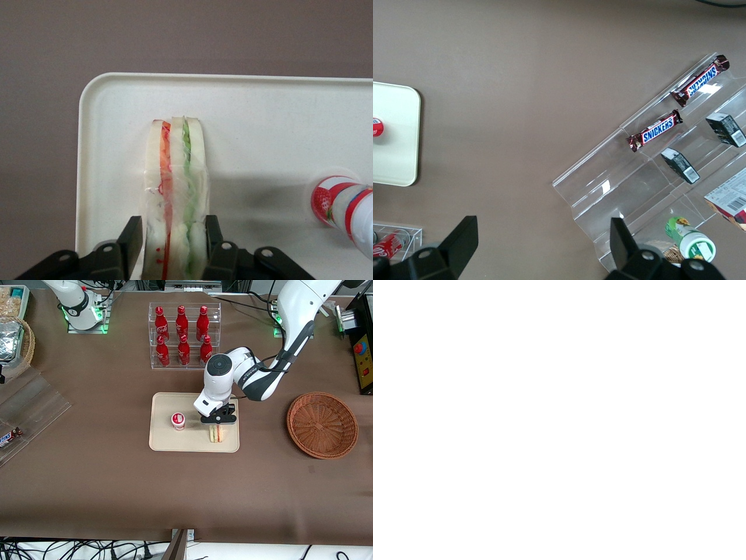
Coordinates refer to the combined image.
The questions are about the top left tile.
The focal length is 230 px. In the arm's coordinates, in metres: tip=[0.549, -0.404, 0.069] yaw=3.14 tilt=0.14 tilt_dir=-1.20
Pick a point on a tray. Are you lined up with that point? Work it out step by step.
Tray: at (261, 117)
Going straight down, the gripper lands at: (171, 215)
Gap right in the image ~ 0.082 m
Gap up in the image ~ 0.074 m
Image right, in the arm's axes = (cos(yaw), sin(yaw)) = (cos(3.14), sin(3.14)) = (-1.000, 0.002)
Image up, in the arm's axes = (-sin(yaw), cos(yaw)) = (-0.002, -1.000)
Move = gap right * image right + gap up * image up = 0.082 * (-1.000, 0.002) + 0.074 * (-0.002, -1.000) = (-0.082, -0.074) m
Target = tip + move = (0.549, -0.404) + (-0.082, -0.074) = (0.467, -0.478) m
Distance to move = sqrt((-0.082)**2 + (-0.074)**2) = 0.110 m
Lined up (within 0.02 m)? 0.110 >= 0.02, so no
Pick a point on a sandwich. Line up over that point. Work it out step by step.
Sandwich: at (174, 175)
Going straight down, the gripper lands at: (171, 215)
Gap right in the image ~ 0.004 m
Gap up in the image ~ 0.032 m
Image right, in the arm's axes = (cos(yaw), sin(yaw)) = (cos(3.14), sin(3.14)) = (-1.000, 0.002)
Image up, in the arm's axes = (-sin(yaw), cos(yaw)) = (-0.002, -1.000)
Move = gap right * image right + gap up * image up = 0.004 * (-1.000, 0.002) + 0.032 * (-0.002, -1.000) = (-0.004, -0.032) m
Target = tip + move = (0.549, -0.404) + (-0.004, -0.032) = (0.545, -0.436) m
Distance to move = sqrt((-0.004)**2 + (-0.032)**2) = 0.032 m
Already lined up (within 0.02 m)? 0.032 >= 0.02, so no
